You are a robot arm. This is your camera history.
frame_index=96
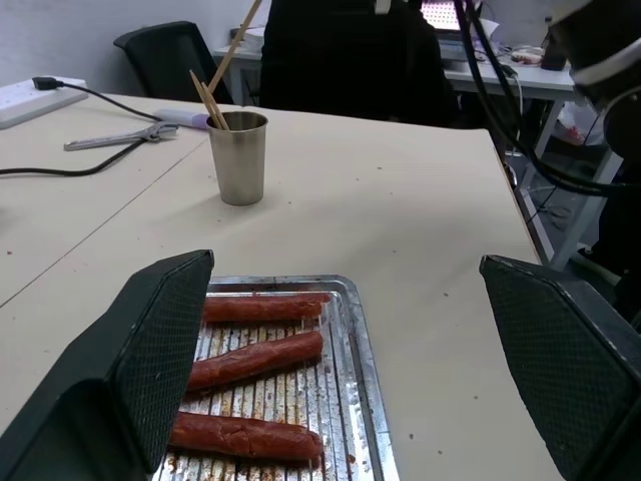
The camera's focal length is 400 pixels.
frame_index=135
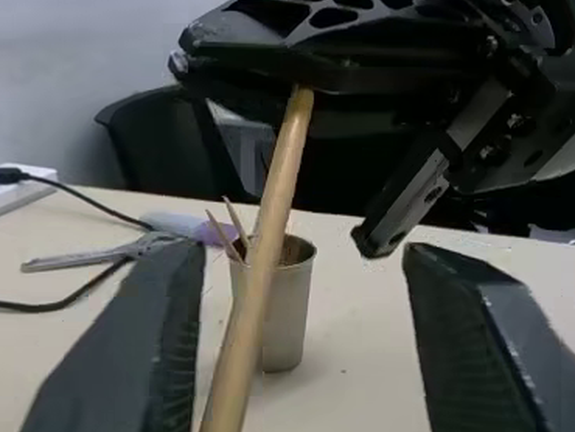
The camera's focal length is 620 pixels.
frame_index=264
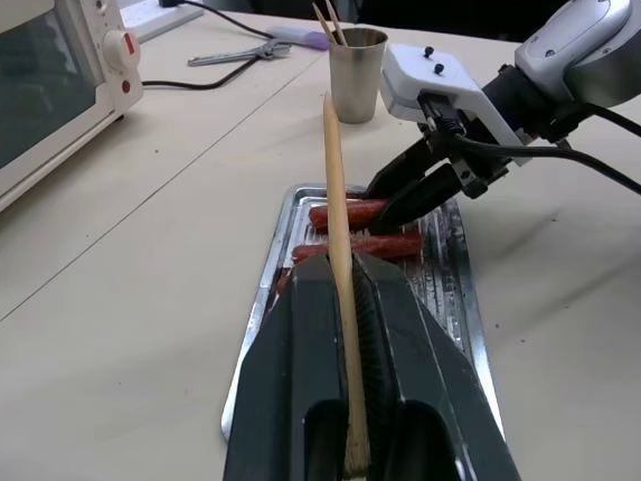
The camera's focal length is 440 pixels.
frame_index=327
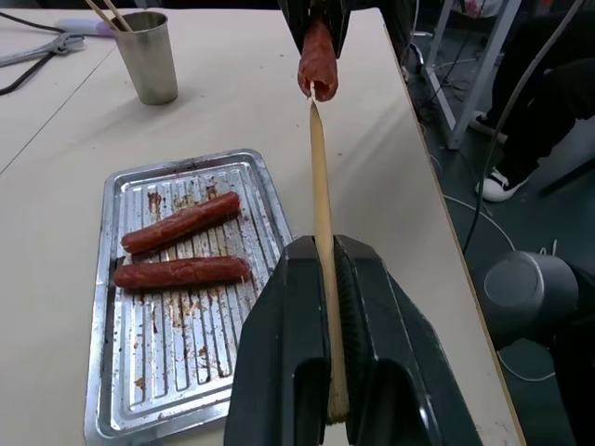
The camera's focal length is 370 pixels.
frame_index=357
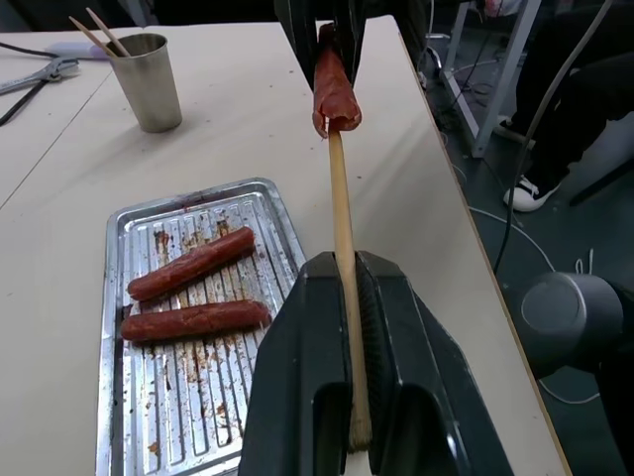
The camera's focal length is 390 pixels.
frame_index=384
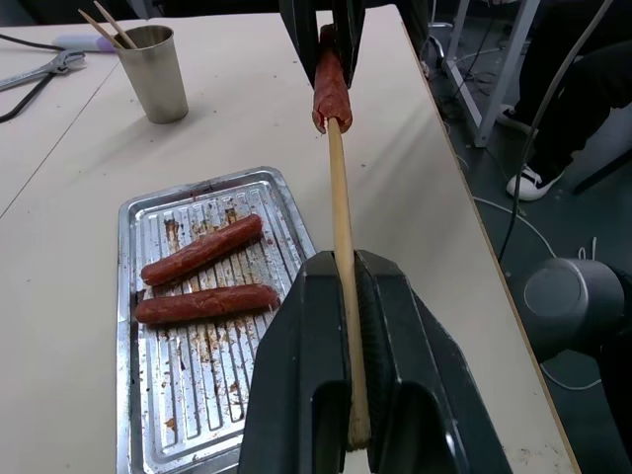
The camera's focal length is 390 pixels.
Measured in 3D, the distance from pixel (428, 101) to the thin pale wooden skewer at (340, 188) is 38.1 cm.
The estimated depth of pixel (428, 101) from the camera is 44.1 cm.
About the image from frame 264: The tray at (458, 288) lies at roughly 28.8 cm from the camera.
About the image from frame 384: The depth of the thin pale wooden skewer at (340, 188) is 11.0 cm.
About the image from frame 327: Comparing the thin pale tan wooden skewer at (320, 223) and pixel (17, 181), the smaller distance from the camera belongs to the thin pale tan wooden skewer at (320, 223).
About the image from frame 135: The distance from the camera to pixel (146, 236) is 64.4 cm.
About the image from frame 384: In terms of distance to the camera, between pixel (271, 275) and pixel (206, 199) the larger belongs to pixel (206, 199).
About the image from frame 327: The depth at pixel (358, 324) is 6.5 cm.
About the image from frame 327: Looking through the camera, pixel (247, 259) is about 26.2 cm away.
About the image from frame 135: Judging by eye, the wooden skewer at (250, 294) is 10.0 cm from the camera.
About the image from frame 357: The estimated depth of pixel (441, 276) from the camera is 27.7 cm.
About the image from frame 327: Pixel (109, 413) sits 19.0 cm from the camera.
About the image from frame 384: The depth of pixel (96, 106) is 46.4 cm.
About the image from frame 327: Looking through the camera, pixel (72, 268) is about 25.9 cm away.
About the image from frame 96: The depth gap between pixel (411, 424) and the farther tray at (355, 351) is 3.3 cm.
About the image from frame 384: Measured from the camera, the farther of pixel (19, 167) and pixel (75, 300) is pixel (19, 167).
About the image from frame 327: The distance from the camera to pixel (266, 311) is 6.9 cm.
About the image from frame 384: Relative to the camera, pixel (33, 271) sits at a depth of 28.7 cm.
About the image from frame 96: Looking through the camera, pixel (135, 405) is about 6.2 cm away.
